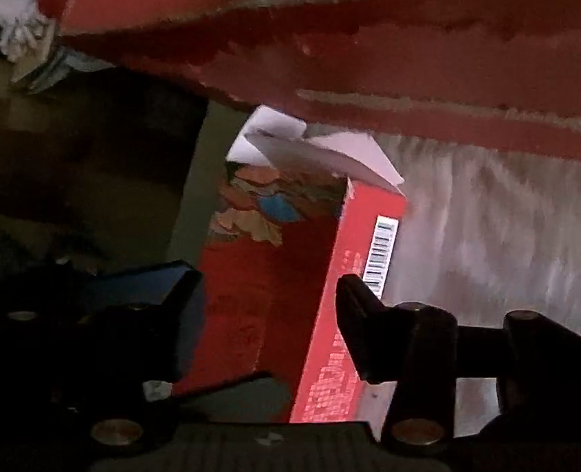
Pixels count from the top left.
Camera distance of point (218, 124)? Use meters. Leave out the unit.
0.326
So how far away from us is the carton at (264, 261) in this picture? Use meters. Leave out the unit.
0.222
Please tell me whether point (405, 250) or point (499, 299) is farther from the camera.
point (405, 250)
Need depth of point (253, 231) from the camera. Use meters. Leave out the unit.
0.228
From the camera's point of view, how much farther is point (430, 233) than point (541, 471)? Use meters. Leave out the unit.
0.159
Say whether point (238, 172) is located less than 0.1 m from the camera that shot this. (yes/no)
No
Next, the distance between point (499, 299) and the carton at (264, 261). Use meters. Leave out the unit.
0.101
